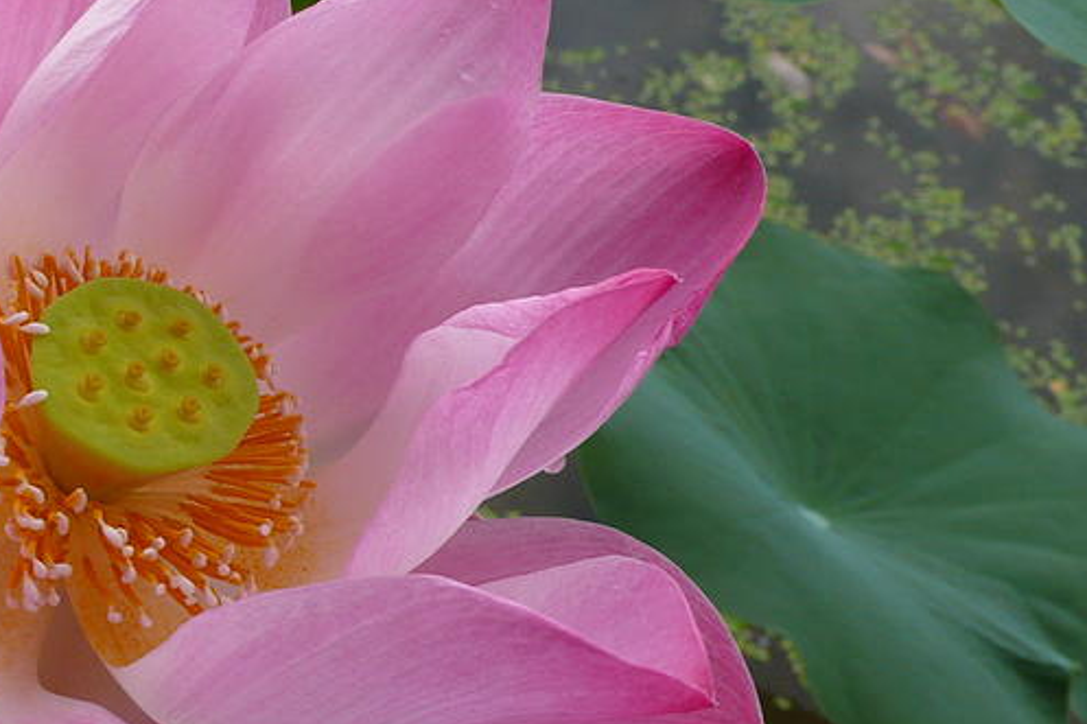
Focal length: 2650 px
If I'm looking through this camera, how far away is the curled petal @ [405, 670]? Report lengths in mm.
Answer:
341 mm
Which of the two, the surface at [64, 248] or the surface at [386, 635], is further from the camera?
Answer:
the surface at [64, 248]
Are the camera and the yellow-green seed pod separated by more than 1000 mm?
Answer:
no
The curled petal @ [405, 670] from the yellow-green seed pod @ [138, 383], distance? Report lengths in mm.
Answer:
84 mm
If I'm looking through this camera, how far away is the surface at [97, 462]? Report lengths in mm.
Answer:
407 mm
